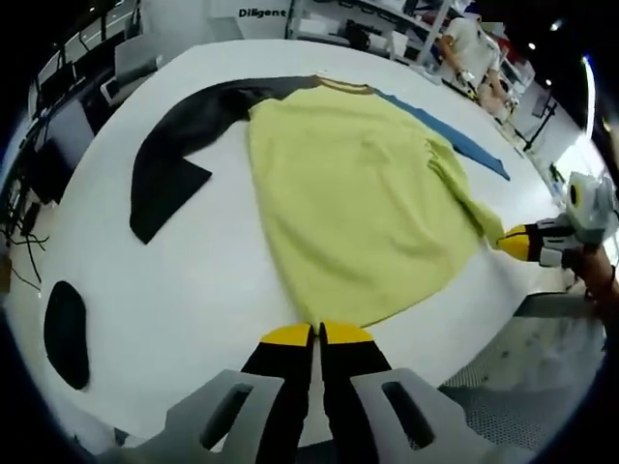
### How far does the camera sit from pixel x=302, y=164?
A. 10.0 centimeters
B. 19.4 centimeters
B.

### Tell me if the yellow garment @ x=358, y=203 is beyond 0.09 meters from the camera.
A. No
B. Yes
B.

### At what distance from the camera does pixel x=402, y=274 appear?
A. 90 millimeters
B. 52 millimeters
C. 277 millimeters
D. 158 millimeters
D.

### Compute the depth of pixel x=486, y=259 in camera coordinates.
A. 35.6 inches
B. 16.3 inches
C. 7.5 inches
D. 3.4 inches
C.

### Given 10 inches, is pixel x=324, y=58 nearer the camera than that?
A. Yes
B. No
B.

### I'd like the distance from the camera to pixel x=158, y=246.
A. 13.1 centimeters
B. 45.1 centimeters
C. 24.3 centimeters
A.

